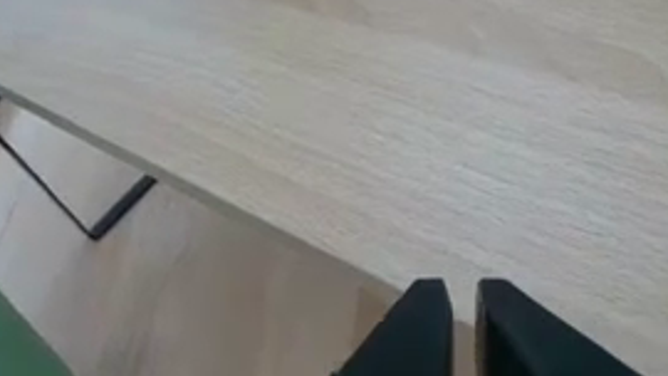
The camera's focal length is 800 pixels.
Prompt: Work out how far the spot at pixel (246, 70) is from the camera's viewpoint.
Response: 271 mm

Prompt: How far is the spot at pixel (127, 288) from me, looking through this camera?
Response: 442 mm

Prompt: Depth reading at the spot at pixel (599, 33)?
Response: 223 mm

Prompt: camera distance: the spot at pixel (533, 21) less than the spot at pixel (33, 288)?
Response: yes

